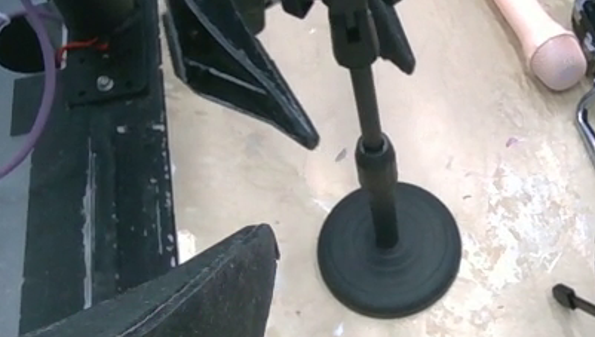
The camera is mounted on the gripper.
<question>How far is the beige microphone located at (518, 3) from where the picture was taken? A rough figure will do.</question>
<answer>22 in</answer>
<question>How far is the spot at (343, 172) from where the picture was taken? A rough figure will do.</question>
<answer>21 in</answer>
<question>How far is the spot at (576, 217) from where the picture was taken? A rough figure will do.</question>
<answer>19 in</answer>
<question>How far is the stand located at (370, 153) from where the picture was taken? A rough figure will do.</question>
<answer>15 in</answer>
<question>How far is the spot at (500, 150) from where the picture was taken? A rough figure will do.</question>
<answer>21 in</answer>
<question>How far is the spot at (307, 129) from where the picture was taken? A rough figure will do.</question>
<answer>13 in</answer>
